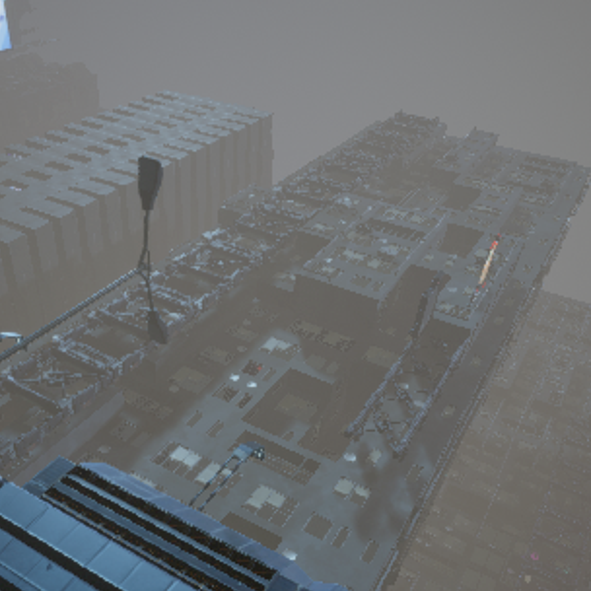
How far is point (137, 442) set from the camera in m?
32.4

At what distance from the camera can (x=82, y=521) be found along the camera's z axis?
11.5 m

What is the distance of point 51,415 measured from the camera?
103 feet

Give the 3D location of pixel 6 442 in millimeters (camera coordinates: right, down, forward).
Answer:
(-13797, 6936, 27695)

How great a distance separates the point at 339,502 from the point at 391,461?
14.4 ft

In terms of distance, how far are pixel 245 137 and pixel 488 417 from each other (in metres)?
44.9

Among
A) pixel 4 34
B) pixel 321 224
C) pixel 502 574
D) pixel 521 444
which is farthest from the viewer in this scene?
pixel 4 34

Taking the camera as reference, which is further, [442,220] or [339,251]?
[442,220]

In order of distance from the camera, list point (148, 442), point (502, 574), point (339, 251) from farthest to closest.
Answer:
point (502, 574) → point (339, 251) → point (148, 442)

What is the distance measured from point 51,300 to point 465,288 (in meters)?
35.9

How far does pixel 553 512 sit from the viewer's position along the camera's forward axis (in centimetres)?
6223

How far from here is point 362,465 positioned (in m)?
32.6

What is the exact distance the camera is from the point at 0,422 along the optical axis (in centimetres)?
3380

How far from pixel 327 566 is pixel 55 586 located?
1946 centimetres

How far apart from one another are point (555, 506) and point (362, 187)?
37.3 meters

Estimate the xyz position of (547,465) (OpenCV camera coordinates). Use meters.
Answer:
(27.64, 19.15, 69.93)

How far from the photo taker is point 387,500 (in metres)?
30.7

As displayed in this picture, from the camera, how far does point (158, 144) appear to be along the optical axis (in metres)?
72.3

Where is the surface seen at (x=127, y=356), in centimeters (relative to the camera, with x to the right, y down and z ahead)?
(-946, 347, 3410)

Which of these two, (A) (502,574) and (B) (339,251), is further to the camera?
(A) (502,574)

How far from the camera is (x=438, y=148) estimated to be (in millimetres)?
78679

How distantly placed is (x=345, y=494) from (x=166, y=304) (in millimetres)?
17155

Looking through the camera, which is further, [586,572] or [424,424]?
[586,572]
